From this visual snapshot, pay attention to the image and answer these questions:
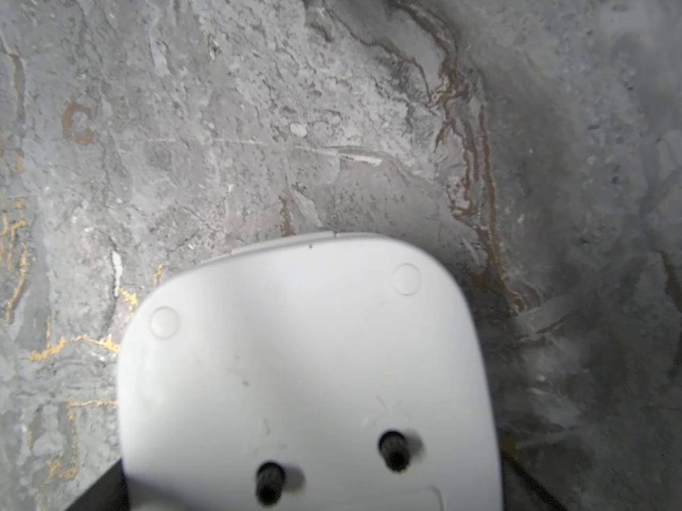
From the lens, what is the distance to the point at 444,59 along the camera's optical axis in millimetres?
129

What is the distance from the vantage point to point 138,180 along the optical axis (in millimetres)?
121

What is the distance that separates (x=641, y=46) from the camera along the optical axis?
0.437 ft

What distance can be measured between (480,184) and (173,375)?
0.111 metres

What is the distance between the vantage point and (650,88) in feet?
0.435

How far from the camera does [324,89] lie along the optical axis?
126 millimetres

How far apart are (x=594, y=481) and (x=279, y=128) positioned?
0.157 m

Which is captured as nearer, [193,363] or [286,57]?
[193,363]

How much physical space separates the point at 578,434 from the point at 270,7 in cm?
17.5

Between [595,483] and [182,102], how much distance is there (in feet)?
0.616

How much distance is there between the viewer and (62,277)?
117 millimetres

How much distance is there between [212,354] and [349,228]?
6.3 cm

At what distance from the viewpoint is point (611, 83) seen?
13.2 centimetres

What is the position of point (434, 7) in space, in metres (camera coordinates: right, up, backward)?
(0.032, 0.081, -0.130)

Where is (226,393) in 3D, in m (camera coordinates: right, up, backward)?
(-0.026, -0.029, -0.078)

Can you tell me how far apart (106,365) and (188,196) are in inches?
2.42

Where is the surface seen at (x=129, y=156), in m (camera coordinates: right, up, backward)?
(-0.075, 0.032, -0.121)

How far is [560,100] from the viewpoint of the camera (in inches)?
5.14

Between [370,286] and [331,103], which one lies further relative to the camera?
[331,103]

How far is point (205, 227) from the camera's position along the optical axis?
12.1cm

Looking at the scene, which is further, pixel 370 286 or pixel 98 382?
pixel 98 382
